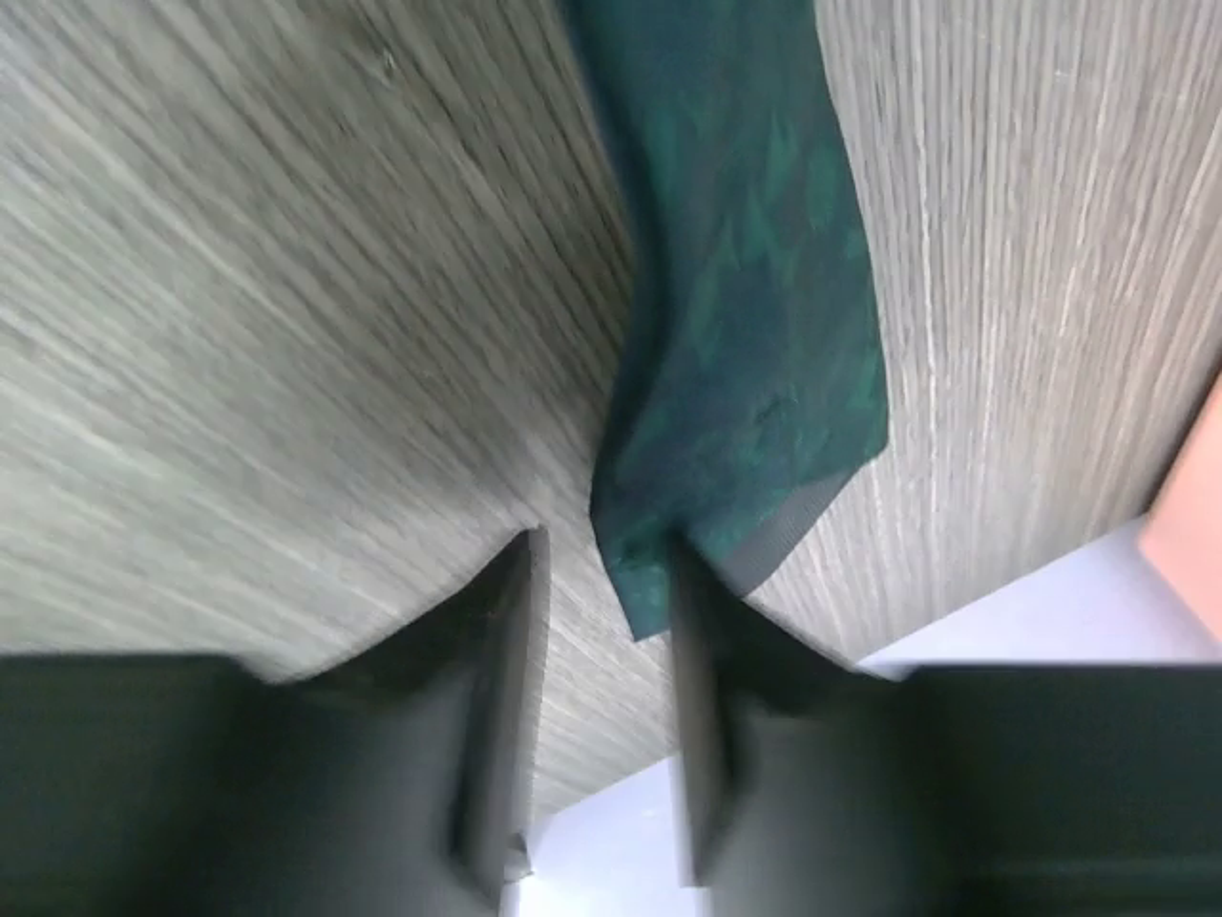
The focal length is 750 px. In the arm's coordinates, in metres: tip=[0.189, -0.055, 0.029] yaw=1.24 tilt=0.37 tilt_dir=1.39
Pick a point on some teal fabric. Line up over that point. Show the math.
Teal fabric: at (749, 400)
Spot straight below the gripper: (599, 547)
Offset right in the picture ≈ 0.029 m
Offset up in the picture ≈ 0.029 m
Picture right, in the arm's axes = (cos(yaw), sin(yaw)) = (cos(1.24), sin(1.24)) = (0.325, 0.946)
Picture up, in the arm's axes = (-sin(yaw), cos(yaw)) = (-0.946, 0.325)
Move = offset right · picture right + offset up · picture up = 0.029 · (0.325, 0.946) + 0.029 · (-0.946, 0.325) = (-0.018, 0.037) m
Goal = tip + move = (0.189, -0.055) + (-0.018, 0.037) = (0.171, -0.018) m
Length of the move = √((-0.018)² + 0.037²) = 0.041 m
Lined up before the move (within 0.02 m)? 0.041 ≥ 0.02, so no
